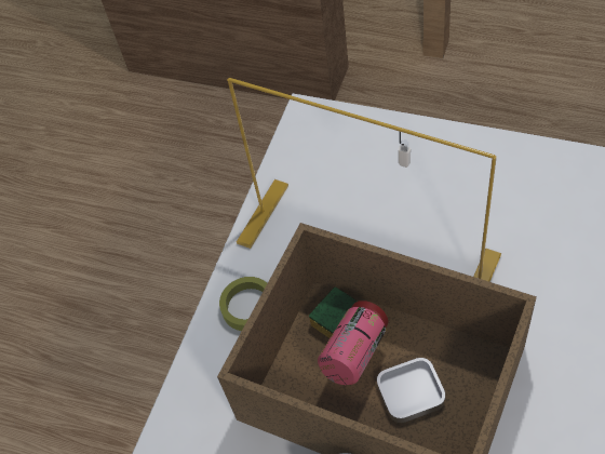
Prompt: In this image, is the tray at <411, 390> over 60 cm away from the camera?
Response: yes

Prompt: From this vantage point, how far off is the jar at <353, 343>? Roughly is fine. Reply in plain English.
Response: 133 cm from the camera.

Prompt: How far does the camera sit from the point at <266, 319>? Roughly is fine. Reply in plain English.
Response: Approximately 136 cm.

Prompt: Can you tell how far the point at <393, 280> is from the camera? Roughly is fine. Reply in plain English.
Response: Somewhere near 141 cm.

